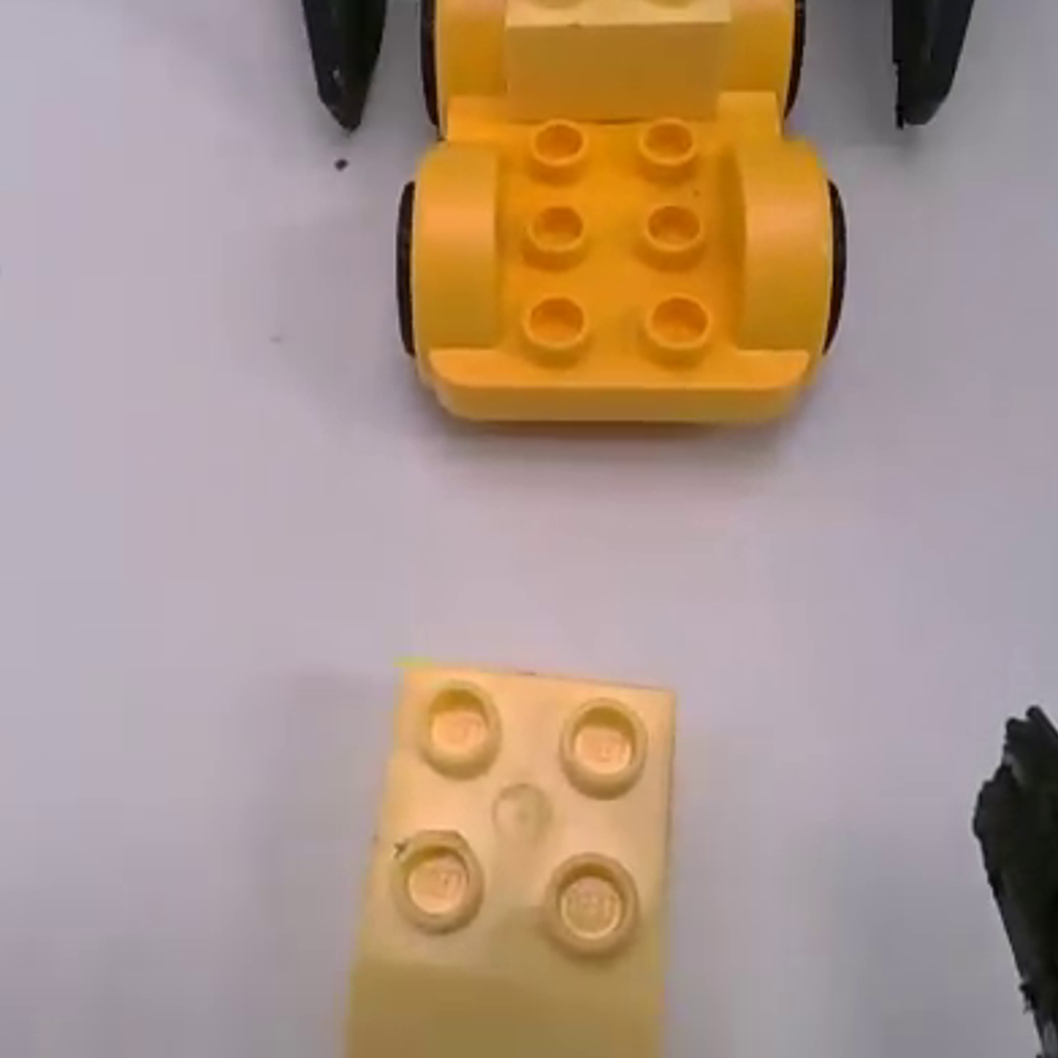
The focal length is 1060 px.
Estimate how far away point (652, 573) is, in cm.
14.9
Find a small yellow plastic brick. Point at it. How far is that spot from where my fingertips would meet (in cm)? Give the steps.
Where the fingertips would meet: at (454, 801), depth ≈ 9.5 cm
Small yellow plastic brick: at (514, 937), depth ≈ 11.0 cm
Forward = object depth - fingertip depth = 11.0 - 9.5 = 1.5 cm
Right of the fingertips ≈ 0.6 cm
Down from the fingertips ≈ 2.0 cm
Straight-line distance = √(forward² + right² + down²) = √(1.5² + 0.6² + 2.0²) = 2.6 cm
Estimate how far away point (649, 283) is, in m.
0.148
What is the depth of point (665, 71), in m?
0.155
